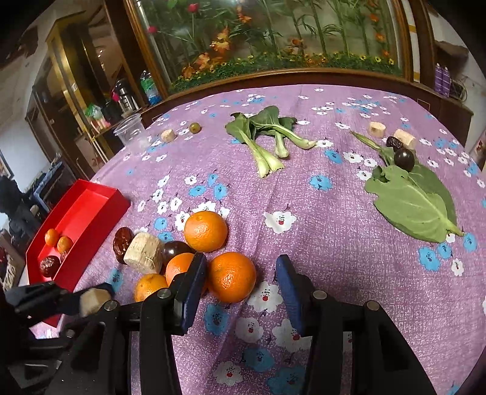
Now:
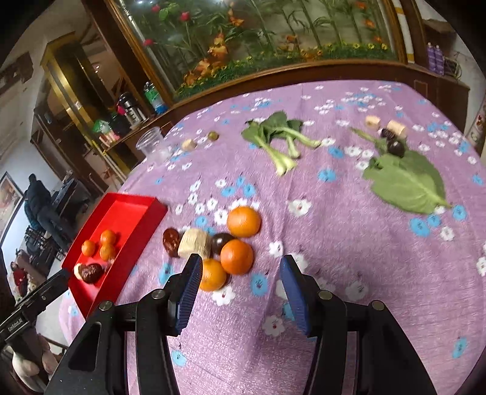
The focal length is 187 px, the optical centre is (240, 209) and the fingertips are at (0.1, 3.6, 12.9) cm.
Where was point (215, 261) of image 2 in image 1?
[161, 278]
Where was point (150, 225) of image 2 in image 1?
[108, 220]
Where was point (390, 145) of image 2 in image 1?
[398, 155]
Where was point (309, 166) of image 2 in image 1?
[299, 169]
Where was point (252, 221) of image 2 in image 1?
[215, 233]
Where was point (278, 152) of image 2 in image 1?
[263, 150]
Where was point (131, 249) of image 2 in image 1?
[85, 245]
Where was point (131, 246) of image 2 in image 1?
[85, 243]
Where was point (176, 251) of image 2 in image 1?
[122, 258]
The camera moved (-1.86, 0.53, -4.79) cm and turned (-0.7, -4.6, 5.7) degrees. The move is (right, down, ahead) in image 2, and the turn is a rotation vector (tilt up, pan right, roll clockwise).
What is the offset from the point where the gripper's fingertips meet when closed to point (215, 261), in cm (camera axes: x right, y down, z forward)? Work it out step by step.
Same point in image 1: (161, 278)
Lens distortion: too large to triangulate
Estimated depth ≈ 17.4 cm
Right of the camera ≈ -2.4 cm
Down from the camera ≈ 5.0 cm
Offset = (right, down, depth) - fingertips = (-2.4, 5.0, 17.4) - (0.1, 3.6, 12.9) = (-2.5, 1.4, 4.5) cm
Would closing now pinch that exact spot? no
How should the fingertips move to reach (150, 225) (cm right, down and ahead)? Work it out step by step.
Same point in image 1: (108, 220)
Lens distortion: too large to triangulate
Estimated depth ≈ 27.1 cm
Right of the camera ≈ -14.3 cm
Down from the camera ≈ 2.5 cm
Offset = (right, down, depth) - fingertips = (-14.3, 2.5, 27.1) - (0.1, 3.6, 12.9) = (-14.4, -1.1, 14.2) cm
Would closing now pinch that exact spot? no
